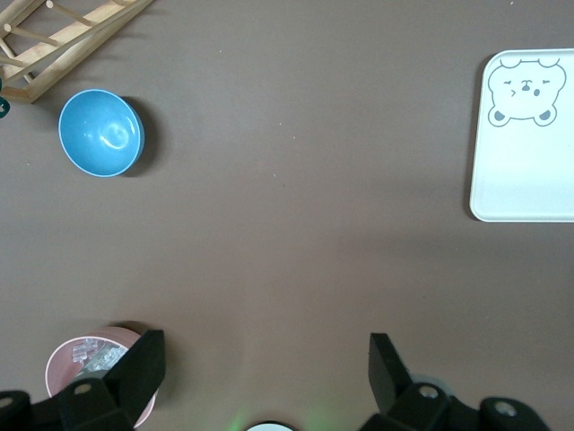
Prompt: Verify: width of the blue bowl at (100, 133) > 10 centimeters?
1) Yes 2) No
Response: 1)

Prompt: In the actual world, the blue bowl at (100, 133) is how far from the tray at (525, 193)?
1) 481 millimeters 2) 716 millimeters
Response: 2)

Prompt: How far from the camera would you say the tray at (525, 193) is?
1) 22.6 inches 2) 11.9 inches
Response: 1)

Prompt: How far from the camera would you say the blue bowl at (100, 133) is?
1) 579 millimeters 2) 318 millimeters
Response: 1)

